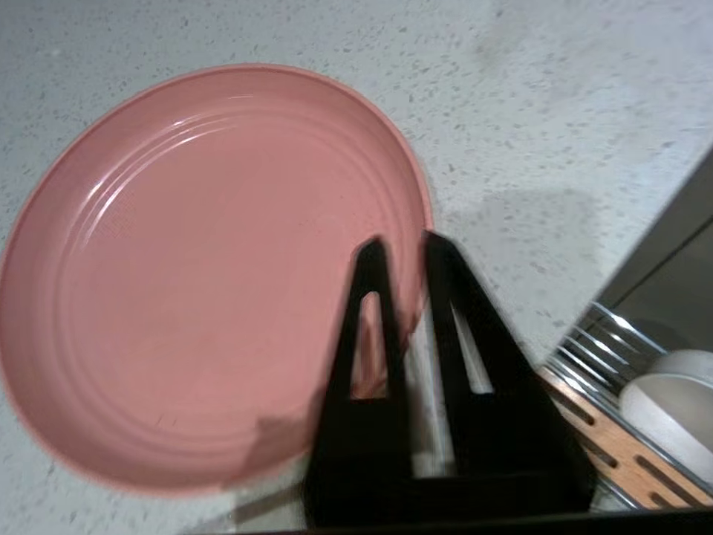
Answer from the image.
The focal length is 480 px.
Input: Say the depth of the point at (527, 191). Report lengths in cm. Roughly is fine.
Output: It's 21 centimetres away.
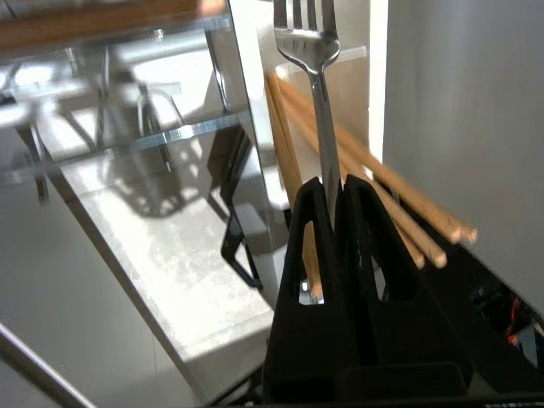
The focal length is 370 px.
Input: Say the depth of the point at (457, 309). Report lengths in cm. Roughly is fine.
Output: It's 36 centimetres away.
